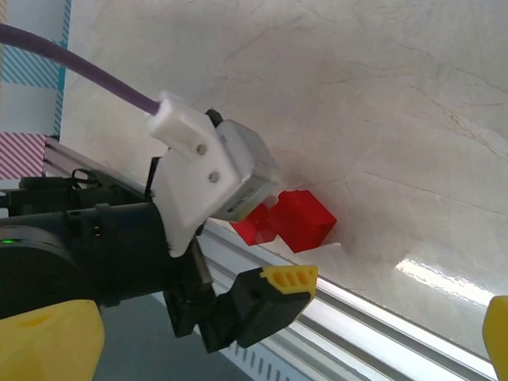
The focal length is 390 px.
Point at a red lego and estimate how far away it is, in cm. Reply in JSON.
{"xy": [301, 220], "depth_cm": 29.4}
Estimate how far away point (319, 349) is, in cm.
32.4
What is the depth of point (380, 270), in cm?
28.7
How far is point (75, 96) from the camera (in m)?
0.637
